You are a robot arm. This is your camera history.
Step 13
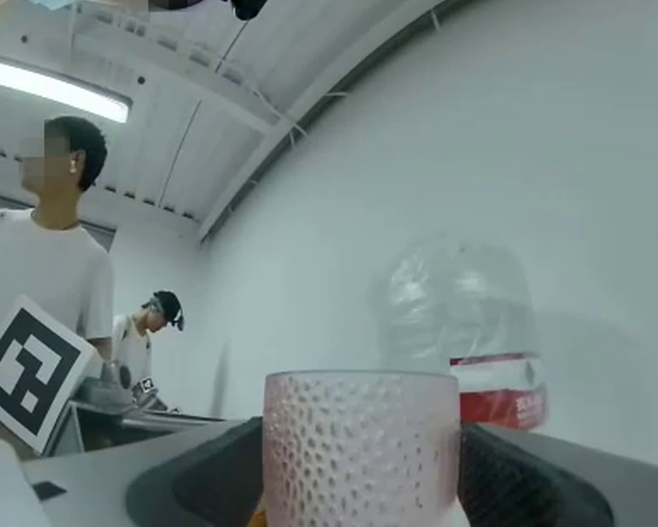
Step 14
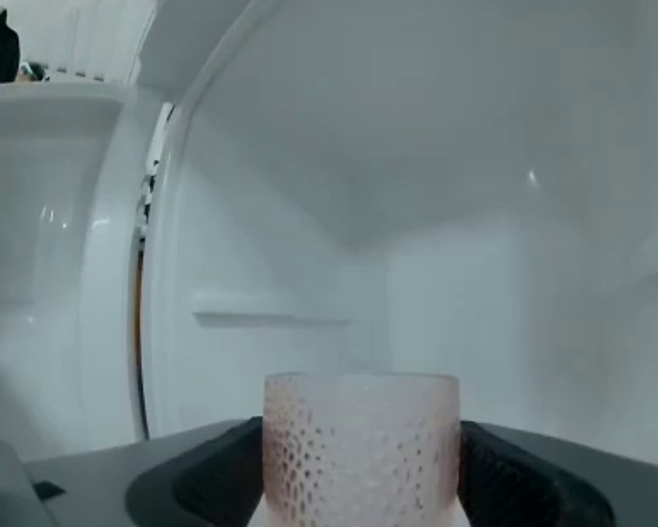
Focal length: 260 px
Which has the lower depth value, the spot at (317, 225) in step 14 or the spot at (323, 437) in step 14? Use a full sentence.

Measured from the camera, the closer of the spot at (317, 225) in step 14 and the spot at (323, 437) in step 14 is the spot at (323, 437) in step 14.

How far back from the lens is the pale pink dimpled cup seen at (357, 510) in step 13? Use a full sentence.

Relative to the camera, the pale pink dimpled cup seen at (357, 510) in step 13 sits at a depth of 0.05 metres.

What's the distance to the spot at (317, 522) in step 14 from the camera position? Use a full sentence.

The spot at (317, 522) in step 14 appears at a camera distance of 0.06 metres.

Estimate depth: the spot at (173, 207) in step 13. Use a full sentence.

The camera sees the spot at (173, 207) in step 13 at a depth of 2.68 metres.

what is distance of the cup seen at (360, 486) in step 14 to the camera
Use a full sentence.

The z-distance from the camera to the cup seen at (360, 486) in step 14 is 0.06 metres.

